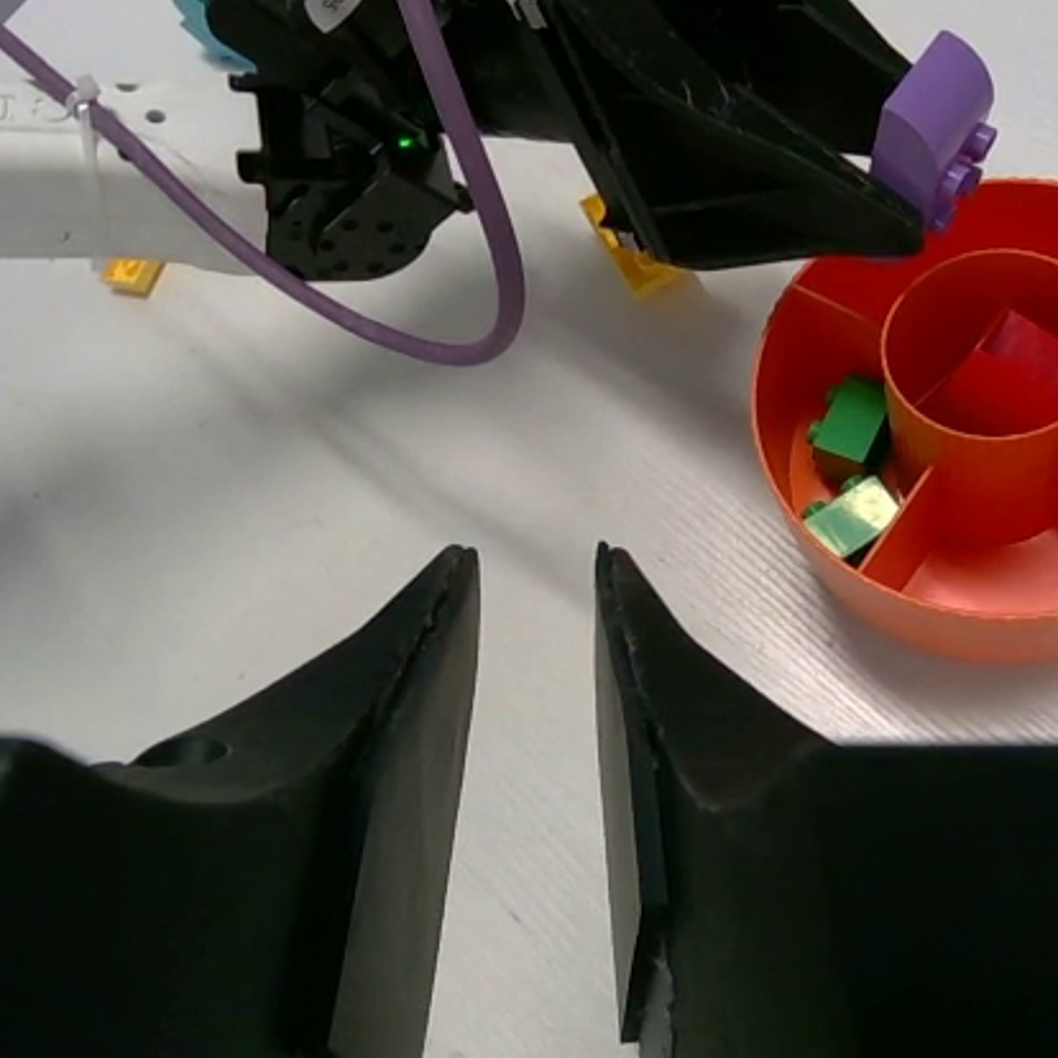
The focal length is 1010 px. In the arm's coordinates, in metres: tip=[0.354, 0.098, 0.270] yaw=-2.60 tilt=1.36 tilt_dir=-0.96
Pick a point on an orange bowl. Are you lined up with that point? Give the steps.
Orange bowl: pixel (1013, 619)
Spot straight below the gripper: (775, 803)
Gap right in the picture: about 0.083 m
Gap up in the picture: about 0.034 m
Picture right, in the arm's axes = (cos(yaw), sin(yaw)) = (cos(-2.60), sin(-2.60)) = (-0.857, -0.516)
Picture up, in the arm's axes = (-sin(yaw), cos(yaw)) = (0.516, -0.857)
Move = gap right * picture right + gap up * picture up = 0.083 * (-0.857, -0.516) + 0.034 * (0.516, -0.857) = (-0.054, -0.072) m
Target = tip + move = (0.354, 0.098) + (-0.054, -0.072) = (0.300, 0.026) m
Length of the move = sqrt((-0.054)^2 + (-0.072)^2) = 0.090 m
Lined up (within 0.02 m)? 0.090 >= 0.02, so no
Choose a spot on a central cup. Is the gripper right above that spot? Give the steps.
Central cup: pixel (962, 466)
Spot straight below the gripper: (775, 803)
Gap right in the picture: about 0.075 m
Gap up in the picture: about 0.078 m
Picture right, in the arm's axes = (cos(yaw), sin(yaw)) = (cos(-2.60), sin(-2.60)) = (-0.857, -0.516)
Picture up, in the arm's axes = (-sin(yaw), cos(yaw)) = (0.516, -0.857)
Move = gap right * picture right + gap up * picture up = 0.075 * (-0.857, -0.516) + 0.078 * (0.516, -0.857) = (-0.024, -0.106) m
Target = tip + move = (0.354, 0.098) + (-0.024, -0.106) = (0.330, -0.008) m
Length of the move = sqrt((-0.024)^2 + (-0.106)^2) = 0.109 m
Lined up (within 0.02 m)? 0.109 >= 0.02, so no
